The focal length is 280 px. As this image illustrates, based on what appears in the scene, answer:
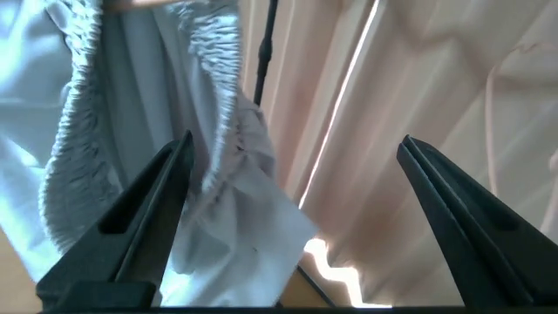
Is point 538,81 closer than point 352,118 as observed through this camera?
Yes

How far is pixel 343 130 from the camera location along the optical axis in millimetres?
804

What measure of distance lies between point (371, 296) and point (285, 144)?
0.658 meters

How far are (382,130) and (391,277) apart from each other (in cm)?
57.3

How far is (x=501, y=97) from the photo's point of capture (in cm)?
52.8

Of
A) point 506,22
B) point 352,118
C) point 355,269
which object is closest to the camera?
point 506,22

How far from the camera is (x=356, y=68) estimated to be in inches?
27.31

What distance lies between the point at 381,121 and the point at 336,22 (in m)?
0.265

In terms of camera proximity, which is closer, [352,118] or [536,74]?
[536,74]

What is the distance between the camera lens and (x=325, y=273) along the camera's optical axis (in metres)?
1.099

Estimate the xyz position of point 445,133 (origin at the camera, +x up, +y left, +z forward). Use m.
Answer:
(0.050, -0.369, 0.620)

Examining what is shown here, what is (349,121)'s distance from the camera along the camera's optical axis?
30.55 inches

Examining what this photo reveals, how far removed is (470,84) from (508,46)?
0.083 metres

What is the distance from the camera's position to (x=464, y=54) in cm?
53.3

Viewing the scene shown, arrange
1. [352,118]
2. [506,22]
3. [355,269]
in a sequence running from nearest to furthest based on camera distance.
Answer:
[506,22] < [352,118] < [355,269]

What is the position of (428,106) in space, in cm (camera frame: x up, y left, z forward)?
(11.0, -33.3, 62.5)

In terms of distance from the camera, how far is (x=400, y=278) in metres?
0.968

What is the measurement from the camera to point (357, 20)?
63.9cm

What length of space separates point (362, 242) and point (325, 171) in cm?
29.4

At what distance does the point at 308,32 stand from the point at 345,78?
5.87 inches

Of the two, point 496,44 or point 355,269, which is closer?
point 496,44

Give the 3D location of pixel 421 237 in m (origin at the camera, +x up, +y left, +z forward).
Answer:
(-0.236, -0.420, 0.826)

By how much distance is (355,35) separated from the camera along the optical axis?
25.96 inches
